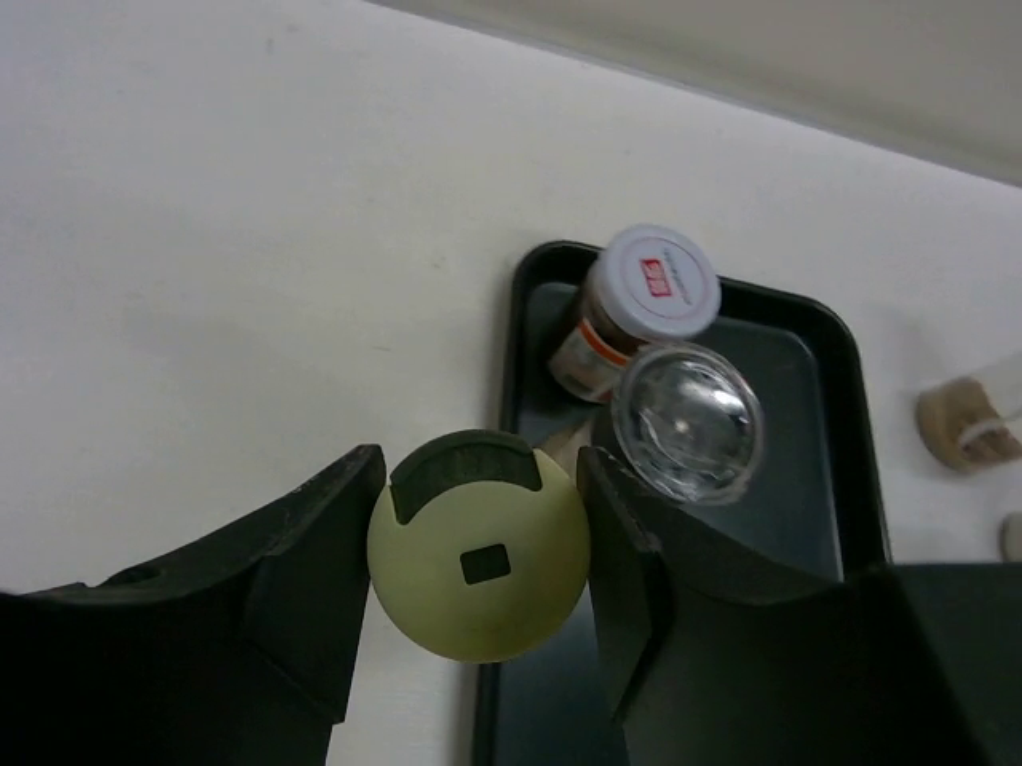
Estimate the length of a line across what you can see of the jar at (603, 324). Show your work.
True size ≈ 10.3 cm
Endpoints: (548, 365), (701, 252)
Apparent size = sqrt((701 - 548)^2 + (365 - 252)^2) = 190 px
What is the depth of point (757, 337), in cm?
42.4
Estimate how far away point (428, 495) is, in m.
0.127
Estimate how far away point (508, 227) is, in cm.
40.3
